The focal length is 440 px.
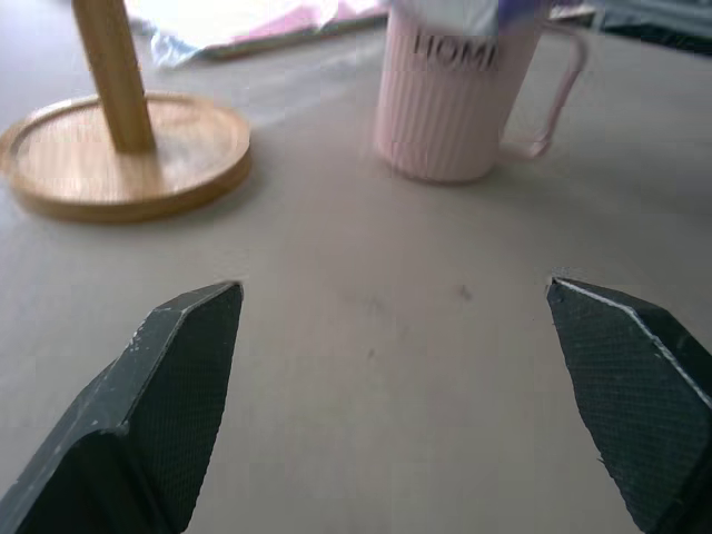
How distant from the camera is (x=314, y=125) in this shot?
30.2cm

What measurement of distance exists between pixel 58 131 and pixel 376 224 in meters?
0.19

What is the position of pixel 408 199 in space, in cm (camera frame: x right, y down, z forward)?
(2.7, -3.8, 23.5)

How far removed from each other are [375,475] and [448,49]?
0.19 metres

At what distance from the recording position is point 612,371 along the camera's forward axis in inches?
3.07

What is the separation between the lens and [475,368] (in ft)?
0.52

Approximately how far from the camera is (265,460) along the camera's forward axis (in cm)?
12.5

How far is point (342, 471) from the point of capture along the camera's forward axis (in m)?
0.13

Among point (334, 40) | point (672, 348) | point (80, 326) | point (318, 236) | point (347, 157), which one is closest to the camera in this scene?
point (672, 348)

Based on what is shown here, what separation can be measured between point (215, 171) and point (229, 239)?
48mm

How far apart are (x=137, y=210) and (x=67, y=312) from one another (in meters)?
0.06

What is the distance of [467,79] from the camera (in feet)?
0.71

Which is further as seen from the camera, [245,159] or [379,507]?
[245,159]

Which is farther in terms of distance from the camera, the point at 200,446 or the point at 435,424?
the point at 435,424

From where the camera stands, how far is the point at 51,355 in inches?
5.77

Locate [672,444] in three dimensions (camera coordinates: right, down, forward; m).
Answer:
(0.046, 0.026, 0.064)

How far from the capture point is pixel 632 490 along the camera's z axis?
2.83 inches

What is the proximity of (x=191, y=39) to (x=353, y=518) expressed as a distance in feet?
1.30

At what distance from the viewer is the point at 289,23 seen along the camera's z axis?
0.44 m

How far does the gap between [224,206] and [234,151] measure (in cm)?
4.0

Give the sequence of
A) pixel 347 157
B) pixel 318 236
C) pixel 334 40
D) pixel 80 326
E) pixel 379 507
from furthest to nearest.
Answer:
pixel 334 40 > pixel 347 157 > pixel 318 236 > pixel 80 326 > pixel 379 507

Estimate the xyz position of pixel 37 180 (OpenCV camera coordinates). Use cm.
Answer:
(-15.2, -4.3, 20.5)
